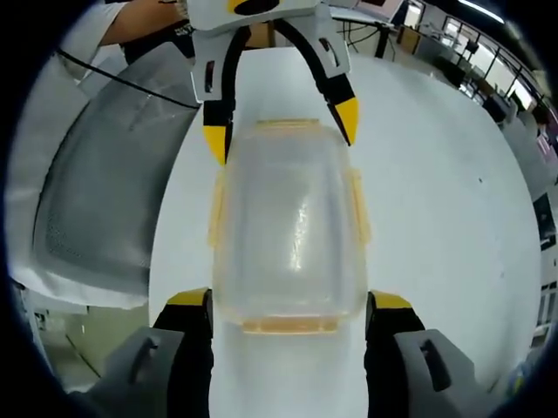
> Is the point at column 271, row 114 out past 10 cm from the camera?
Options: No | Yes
Yes
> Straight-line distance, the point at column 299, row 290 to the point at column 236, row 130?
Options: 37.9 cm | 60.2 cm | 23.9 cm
23.9 cm
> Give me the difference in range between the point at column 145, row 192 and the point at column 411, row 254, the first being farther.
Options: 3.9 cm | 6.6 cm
3.9 cm
